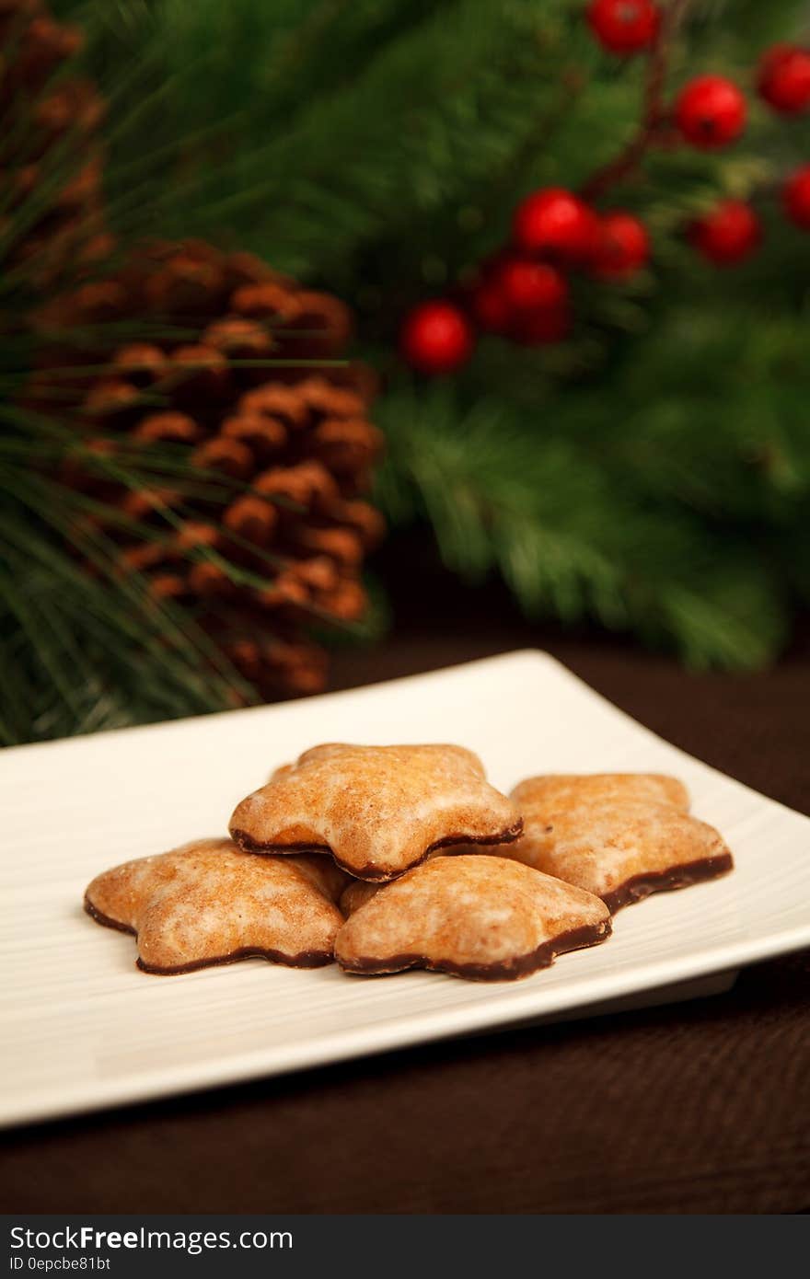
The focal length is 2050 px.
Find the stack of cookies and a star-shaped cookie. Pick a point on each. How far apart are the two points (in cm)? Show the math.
Stack of cookies: at (412, 868), depth ≈ 35.1 cm
Star-shaped cookie: at (376, 807), depth ≈ 35.2 cm
Difference across the image ≈ 1.2 cm
Depth difference = 35.2 − 35.1 = 0.1 cm
Straight-line distance = √(difference across the image² + depth difference²) = √(1.2² + 0.1²) = 1.2 cm
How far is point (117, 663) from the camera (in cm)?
47.4
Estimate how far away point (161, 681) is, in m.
0.47
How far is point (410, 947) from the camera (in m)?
0.34
